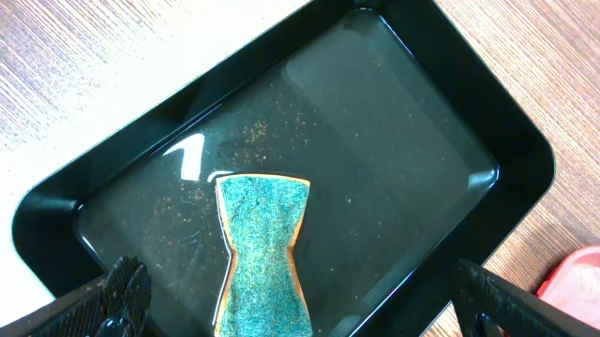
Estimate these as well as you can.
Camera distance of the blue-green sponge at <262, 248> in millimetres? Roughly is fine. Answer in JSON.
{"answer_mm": 158}

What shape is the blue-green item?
It has an hourglass-like shape, narrow in the middle and wider towards the ends.

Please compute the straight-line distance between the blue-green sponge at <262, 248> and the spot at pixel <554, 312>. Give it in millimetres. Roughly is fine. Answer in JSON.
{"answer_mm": 120}

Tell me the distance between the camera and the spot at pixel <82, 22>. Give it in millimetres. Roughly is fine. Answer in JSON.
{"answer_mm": 196}

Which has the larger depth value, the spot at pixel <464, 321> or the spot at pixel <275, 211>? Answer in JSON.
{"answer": "spot at pixel <275, 211>"}

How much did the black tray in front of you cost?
Can't tell from the photo.

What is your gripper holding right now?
Nothing that can be seen.

